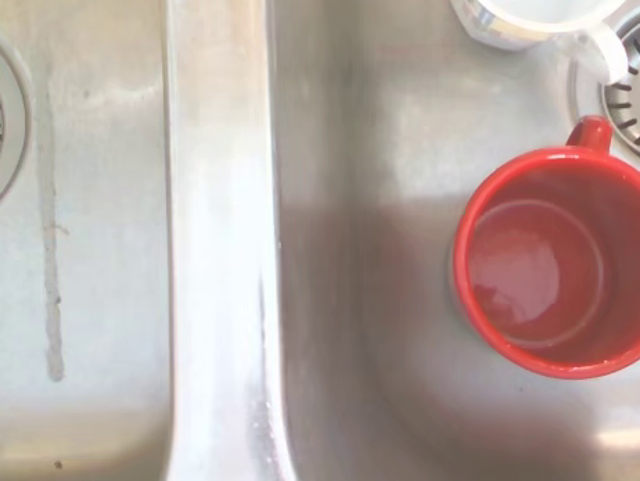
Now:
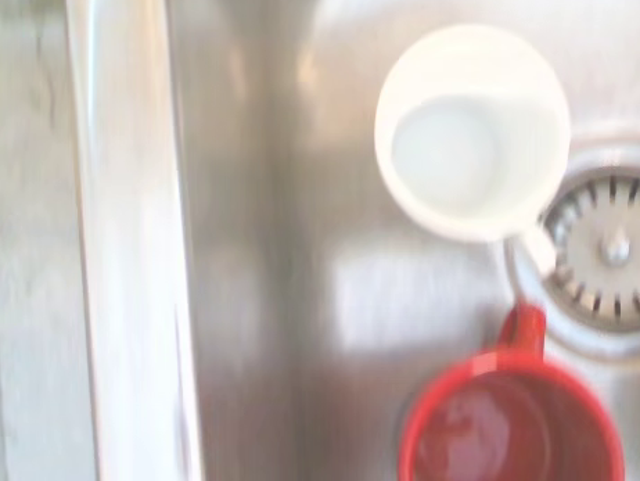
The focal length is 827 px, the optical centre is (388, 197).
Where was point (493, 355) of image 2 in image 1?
[559, 150]
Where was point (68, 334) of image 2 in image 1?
[123, 144]
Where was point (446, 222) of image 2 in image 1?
[517, 16]
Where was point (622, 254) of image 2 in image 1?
out of view
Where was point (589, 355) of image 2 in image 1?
out of view
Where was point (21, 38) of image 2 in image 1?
out of view
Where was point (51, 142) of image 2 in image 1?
out of view
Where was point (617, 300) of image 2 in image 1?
out of view
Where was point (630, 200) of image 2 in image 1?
out of view
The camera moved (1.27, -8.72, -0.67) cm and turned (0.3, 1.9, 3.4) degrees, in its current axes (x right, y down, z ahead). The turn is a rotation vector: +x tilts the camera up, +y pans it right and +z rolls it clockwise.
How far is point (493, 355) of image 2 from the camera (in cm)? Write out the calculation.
Match in image 1: (559, 150)
Lens distortion: small
Corrected for the turn = (559, 150) rotated by (-0.3, -1.9, -3.4) degrees = (528, 145)
Shift in y = 145 − 355 = -210 px
Pixels from centre = 145 − 197 = -52 px
Depth = (focal length × move down − pixels from centre × move ahead) / shift = (827 × (-8.72) − (-52) × (-0.67)) / (-210) = (-7211.44 − 34.84) / (-210) = -7246.28 / (-210) = 34.5 cm
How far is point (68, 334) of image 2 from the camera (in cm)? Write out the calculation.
Match in image 1: (123, 144)
Lens distortion: small
Corrected for the turn = (123, 144) rotated by (-0.3, -1.9, -3.4) degrees = (90, 165)
Shift in y = 165 − 334 = -169 px
Pixels from centre = 165 − 197 = -32 px
Depth = (focal length × move down − pixels from centre × move ahead) / shift = (827 × (-8.72) − (-32) × (-0.67)) / (-169) = (-7211.44 − 21.44) / (-169) = -7232.88 / (-169) = 42.8 cm
